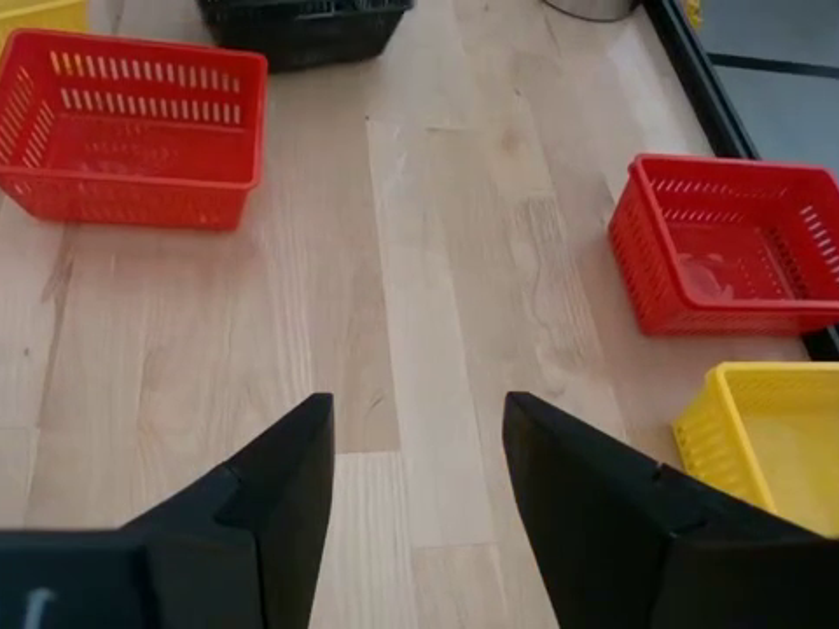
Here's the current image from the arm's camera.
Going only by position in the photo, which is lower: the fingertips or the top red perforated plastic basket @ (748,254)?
In the photo, the fingertips appear lower than the top red perforated plastic basket @ (748,254).
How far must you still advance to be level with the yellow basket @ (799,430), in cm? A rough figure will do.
Something like 21 cm.
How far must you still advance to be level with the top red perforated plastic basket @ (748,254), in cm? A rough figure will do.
Something like 31 cm.
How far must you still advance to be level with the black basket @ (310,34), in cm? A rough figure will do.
Something like 35 cm.
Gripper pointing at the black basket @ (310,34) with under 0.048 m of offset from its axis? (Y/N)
N
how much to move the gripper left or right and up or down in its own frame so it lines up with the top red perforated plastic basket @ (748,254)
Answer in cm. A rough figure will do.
It's 27 cm to the right and 4 cm down.
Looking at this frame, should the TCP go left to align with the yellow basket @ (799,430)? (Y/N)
N
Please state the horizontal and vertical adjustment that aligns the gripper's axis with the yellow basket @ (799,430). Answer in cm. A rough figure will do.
The sideways and vertical offset from the gripper's axis to the yellow basket @ (799,430) is 26 cm to the right and 13 cm down.
